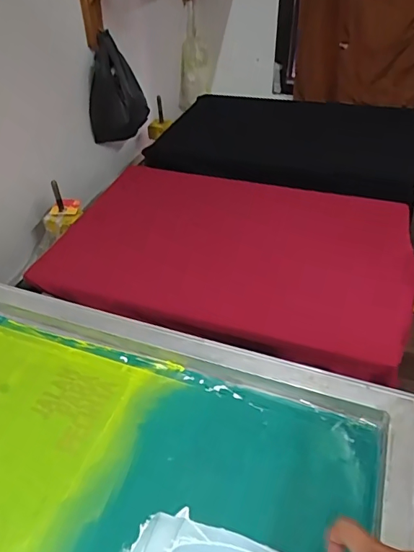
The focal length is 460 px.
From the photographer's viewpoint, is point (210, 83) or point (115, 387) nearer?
point (115, 387)

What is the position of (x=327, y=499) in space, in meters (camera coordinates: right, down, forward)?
(0.128, 0.238, 0.500)

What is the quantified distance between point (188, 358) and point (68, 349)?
0.179 metres

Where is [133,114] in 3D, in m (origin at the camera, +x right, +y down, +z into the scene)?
(-0.184, -0.405, 1.131)

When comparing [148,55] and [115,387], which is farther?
[148,55]

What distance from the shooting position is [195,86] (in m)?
1.555

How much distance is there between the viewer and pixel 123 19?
1.214 m

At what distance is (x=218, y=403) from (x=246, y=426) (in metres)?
0.046

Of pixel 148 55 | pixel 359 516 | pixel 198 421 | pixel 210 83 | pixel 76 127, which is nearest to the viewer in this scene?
pixel 359 516

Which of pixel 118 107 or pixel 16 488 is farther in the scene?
pixel 118 107

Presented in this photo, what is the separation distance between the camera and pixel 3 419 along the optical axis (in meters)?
0.571

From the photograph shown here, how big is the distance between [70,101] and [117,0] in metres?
0.326

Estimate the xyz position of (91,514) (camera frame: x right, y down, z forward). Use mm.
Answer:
(-121, 248, 483)

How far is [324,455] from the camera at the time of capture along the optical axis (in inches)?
20.80

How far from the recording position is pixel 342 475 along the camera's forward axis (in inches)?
20.22

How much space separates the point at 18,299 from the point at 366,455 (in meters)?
0.527

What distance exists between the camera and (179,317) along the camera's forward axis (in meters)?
0.710

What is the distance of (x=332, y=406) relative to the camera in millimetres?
566

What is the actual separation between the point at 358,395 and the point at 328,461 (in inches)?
3.39

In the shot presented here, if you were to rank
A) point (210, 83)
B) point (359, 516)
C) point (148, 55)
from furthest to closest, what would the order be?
point (210, 83) > point (148, 55) > point (359, 516)

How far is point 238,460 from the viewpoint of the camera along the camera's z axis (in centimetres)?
53.0

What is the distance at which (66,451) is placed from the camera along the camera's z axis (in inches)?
21.18

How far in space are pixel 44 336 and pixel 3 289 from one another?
112 mm
